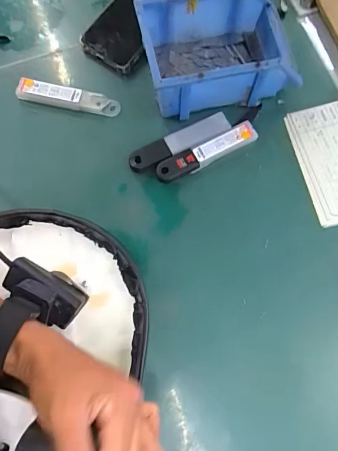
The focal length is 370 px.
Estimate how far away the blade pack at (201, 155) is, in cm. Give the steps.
Opposite edges: (157, 176), (255, 130)
Physical size: about 12.7 cm
Size in pixels = sqrt((255 - 157)^2 + (176 - 130)^2) = 108 px
Distance from the camera = focal length * physical size / size in pixels = 370 * 12.7 / 108 = 43.5 cm
